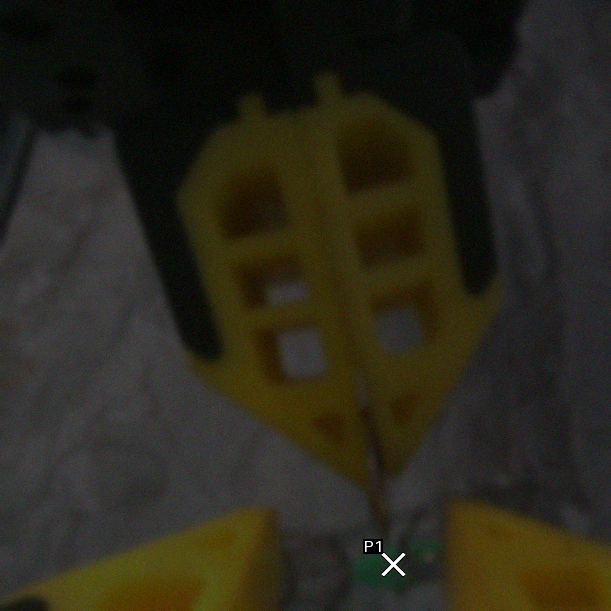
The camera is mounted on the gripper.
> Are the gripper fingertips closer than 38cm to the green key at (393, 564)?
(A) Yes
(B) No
A
